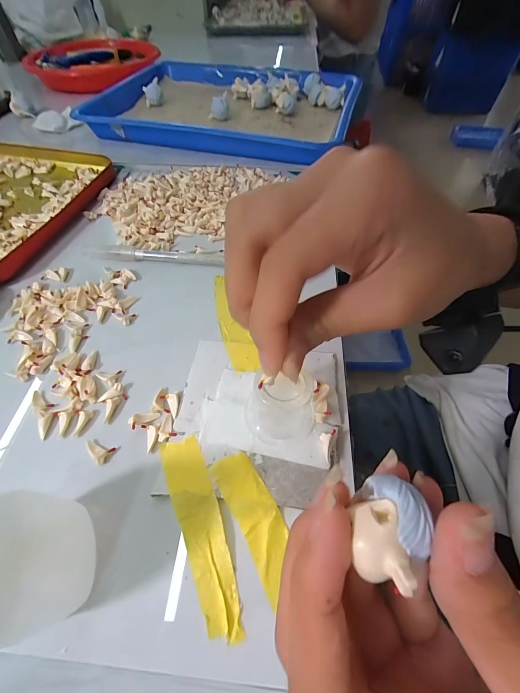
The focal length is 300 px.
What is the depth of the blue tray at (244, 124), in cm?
41.0
